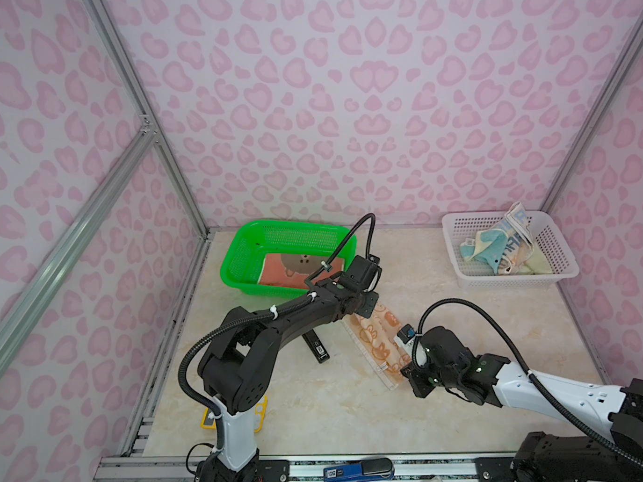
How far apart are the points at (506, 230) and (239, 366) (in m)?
0.90
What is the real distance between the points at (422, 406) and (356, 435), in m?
0.17
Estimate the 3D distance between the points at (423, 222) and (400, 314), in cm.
40.7
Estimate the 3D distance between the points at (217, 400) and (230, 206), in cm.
80.6
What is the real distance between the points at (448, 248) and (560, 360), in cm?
41.5
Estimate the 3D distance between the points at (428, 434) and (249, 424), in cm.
43.1
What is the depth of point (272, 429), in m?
0.82
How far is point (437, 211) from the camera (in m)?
1.22
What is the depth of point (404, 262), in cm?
113.4
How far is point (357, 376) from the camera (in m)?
0.90
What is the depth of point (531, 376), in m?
0.55
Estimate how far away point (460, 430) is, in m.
0.81
